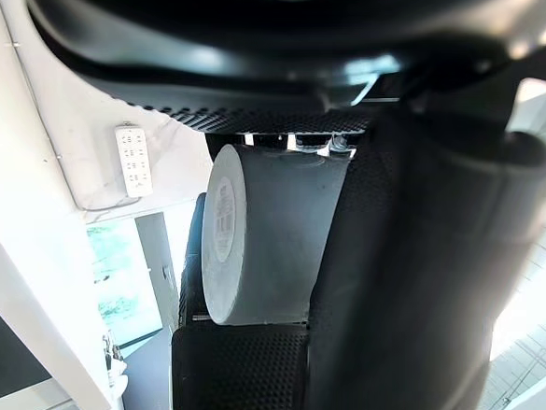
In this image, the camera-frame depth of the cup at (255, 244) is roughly 3.0 in.
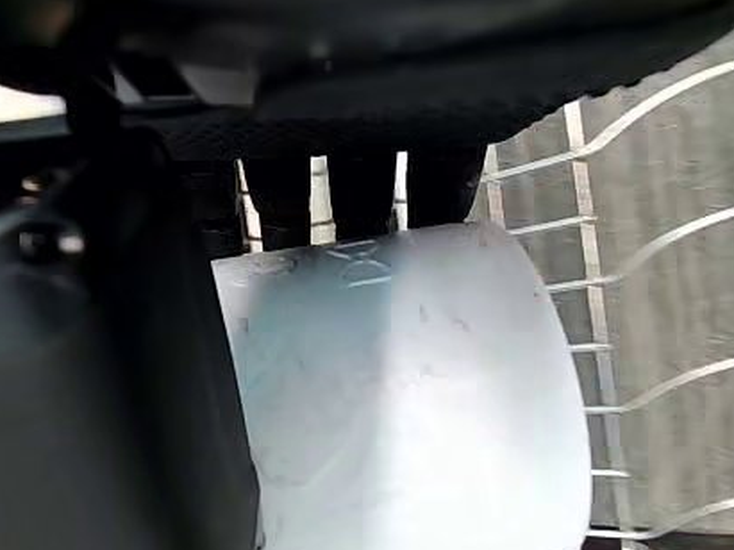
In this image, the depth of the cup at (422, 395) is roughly 3.3 in.
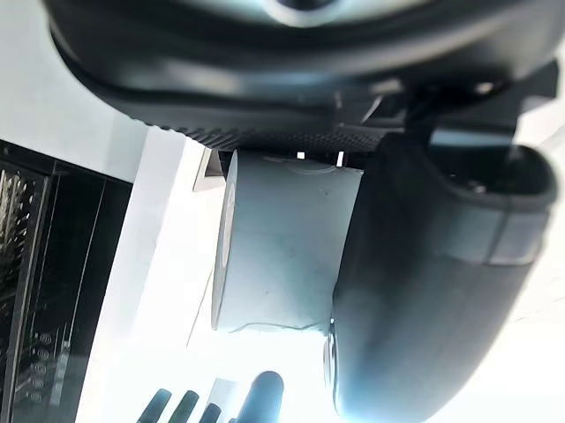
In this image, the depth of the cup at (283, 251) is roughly 3.4 in.
